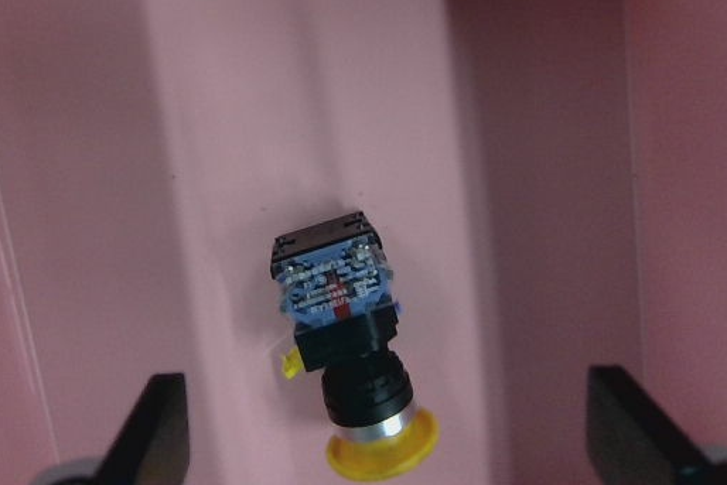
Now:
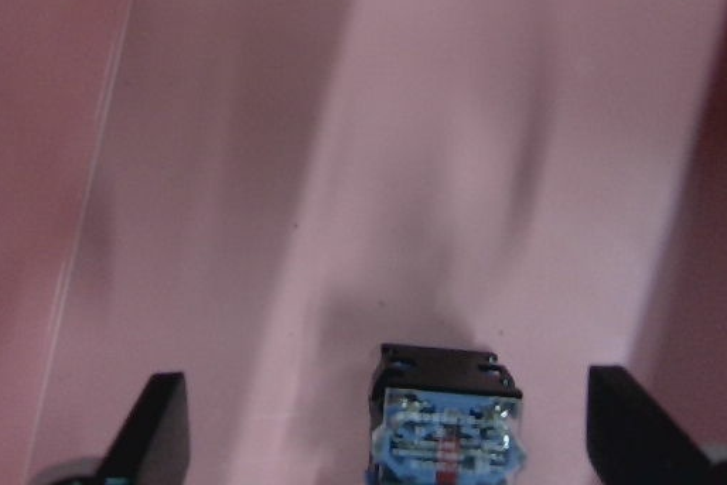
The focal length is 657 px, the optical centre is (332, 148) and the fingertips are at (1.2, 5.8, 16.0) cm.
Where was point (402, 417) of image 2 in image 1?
[291, 280]
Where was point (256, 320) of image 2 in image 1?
[175, 258]
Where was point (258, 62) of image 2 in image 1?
[90, 66]
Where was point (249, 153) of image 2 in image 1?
[114, 136]
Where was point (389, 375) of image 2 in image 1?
[275, 255]
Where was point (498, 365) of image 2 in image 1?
[361, 217]
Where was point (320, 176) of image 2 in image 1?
[175, 131]
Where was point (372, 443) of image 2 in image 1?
[280, 308]
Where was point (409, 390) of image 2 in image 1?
[290, 259]
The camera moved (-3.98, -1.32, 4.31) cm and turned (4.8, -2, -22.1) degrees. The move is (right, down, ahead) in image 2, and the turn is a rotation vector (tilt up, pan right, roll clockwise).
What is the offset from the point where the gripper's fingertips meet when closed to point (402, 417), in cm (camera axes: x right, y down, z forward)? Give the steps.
In image 1: (291, 280)
Lens distortion: small
Without the rotation = (291, 280) rotated by (-4.8, 2, 22.1) degrees = (255, 315)
Disparity in x = 255 - 402 = -147 px
Pixels from centre = 255 - 332 = -77 px
Depth = (focal length * move right - pixels from centre * move ahead) / disparity = (657 * (-3.98) - (-77) * 4.31) / (-147) = (-2614.86 - (-331.87)) / (-147) = -2282.99 / (-147) = 15.5 cm
Right of the camera = (x - centre x) * depth / focal length = (402 - 332) * 15.5 / 657 = 1.7 cm
Down from the camera = (y - centre y) * depth / focal length = (417 - 148) * 15.5 / 657 = 6.3 cm
From the fingertips = (right, down, depth) - fingertips = (1.7, 6.3, 15.5) - (1.2, 5.8, 16.0) = (0.5, 0.5, -0.5) cm
Between the fingers? yes
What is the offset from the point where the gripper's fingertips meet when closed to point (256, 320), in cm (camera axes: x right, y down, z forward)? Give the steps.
In image 1: (175, 258)
Lens distortion: small
Without the rotation = (175, 258) rotated by (-4.8, 2, 22.1) degrees = (156, 249)
Disparity in x = 156 - 256 = -100 px
Pixels from centre = 156 - 332 = -176 px
Depth = (focal length * move right - pixels from centre * move ahead) / disparity = (657 * (-3.98) - (-176) * 4.31) / (-100) = (-2614.86 - (-758.56)) / (-100) = -1856.3 / (-100) = 18.6 cm
Right of the camera = (x - centre x) * depth / focal length = (256 - 332) * 18.6 / 657 = -2.2 cm
Down from the camera = (y - centre y) * depth / focal length = (320 - 148) * 18.6 / 657 = 4.9 cm
From the fingertips = (right, down, depth) - fingertips = (-2.2, 4.9, 18.6) - (1.2, 5.8, 16.0) = (-3.4, -0.9, 2.6) cm
Between the fingers? no
